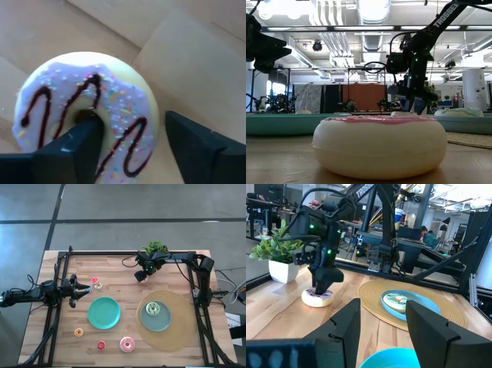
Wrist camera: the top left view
### Find: distance between gripper tips and the purple-iced donut @ [131, 106].
Close to 1 inch.

